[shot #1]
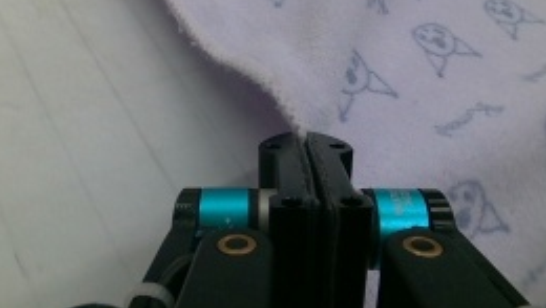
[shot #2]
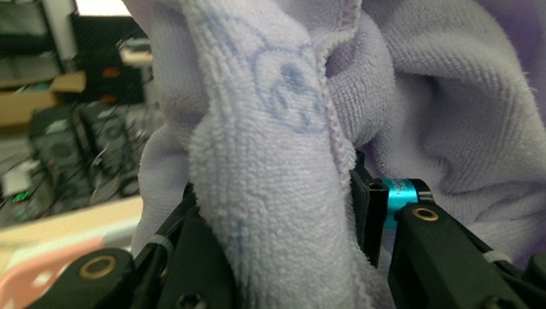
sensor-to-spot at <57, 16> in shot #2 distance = 223cm
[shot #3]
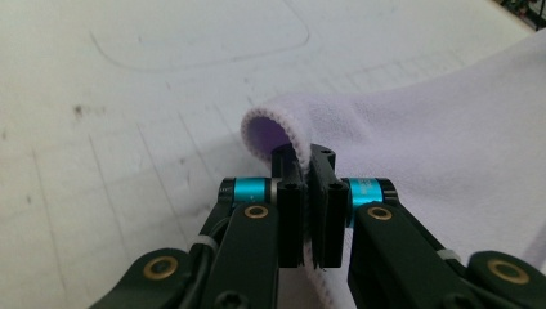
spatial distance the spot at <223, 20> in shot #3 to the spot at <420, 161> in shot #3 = 16cm
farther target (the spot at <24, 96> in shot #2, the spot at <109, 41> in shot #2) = the spot at <109, 41> in shot #2
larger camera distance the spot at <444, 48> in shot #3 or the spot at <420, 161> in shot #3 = the spot at <444, 48> in shot #3
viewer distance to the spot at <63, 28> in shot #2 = 227cm
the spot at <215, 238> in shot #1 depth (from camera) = 7cm
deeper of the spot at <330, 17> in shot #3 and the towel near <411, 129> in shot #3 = the spot at <330, 17> in shot #3
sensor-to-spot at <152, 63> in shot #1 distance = 14cm
